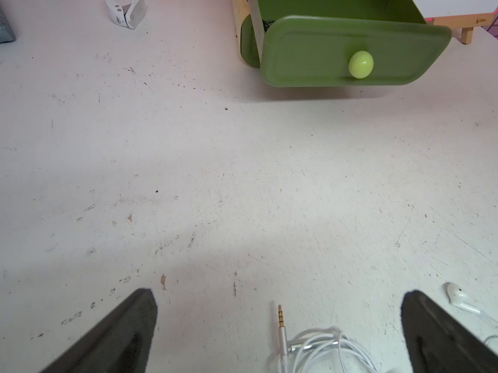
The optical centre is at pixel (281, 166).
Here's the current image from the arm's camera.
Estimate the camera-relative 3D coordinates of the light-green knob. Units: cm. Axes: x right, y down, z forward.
(7.5, -9.4, 23.6)

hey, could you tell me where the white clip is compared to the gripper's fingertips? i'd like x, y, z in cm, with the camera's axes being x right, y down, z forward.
(-22.7, -25.3, 26.0)

